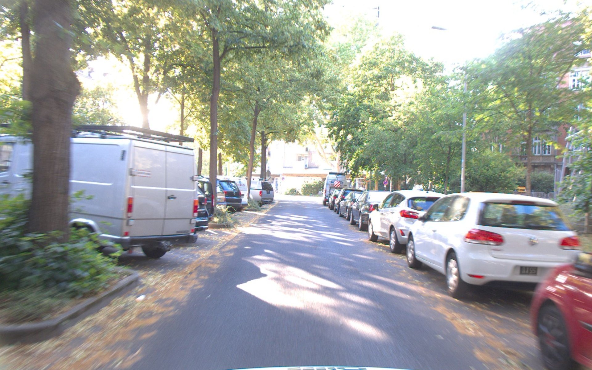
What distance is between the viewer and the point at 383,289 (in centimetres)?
729

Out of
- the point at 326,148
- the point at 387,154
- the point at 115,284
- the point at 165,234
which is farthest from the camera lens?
the point at 326,148

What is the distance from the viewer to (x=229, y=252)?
434 inches

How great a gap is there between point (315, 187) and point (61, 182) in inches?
2717

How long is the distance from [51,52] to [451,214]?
236 inches

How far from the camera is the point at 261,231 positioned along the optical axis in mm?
16115

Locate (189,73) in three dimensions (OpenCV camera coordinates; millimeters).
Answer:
(-5756, -5332, 25762)

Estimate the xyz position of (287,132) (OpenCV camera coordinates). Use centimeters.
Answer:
(-112, -400, 4181)

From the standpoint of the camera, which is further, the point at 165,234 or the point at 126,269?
the point at 165,234

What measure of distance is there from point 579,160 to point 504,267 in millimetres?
11626

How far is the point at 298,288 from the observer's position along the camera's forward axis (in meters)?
7.31

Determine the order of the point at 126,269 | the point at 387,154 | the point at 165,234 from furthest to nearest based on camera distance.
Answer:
the point at 387,154 > the point at 165,234 > the point at 126,269

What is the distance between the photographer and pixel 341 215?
26011 mm

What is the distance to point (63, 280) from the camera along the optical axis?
18.9ft

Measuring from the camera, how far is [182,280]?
7.71 metres

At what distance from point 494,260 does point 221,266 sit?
15.7ft

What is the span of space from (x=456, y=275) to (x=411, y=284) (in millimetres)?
875

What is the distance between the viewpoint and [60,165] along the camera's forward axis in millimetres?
5868

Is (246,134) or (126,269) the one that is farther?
(246,134)

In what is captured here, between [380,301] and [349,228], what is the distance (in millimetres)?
11642

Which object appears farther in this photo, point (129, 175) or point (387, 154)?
point (387, 154)

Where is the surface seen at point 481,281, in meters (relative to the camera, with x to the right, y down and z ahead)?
(2.43, 1.28, 6.72)

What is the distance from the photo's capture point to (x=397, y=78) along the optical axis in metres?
35.4
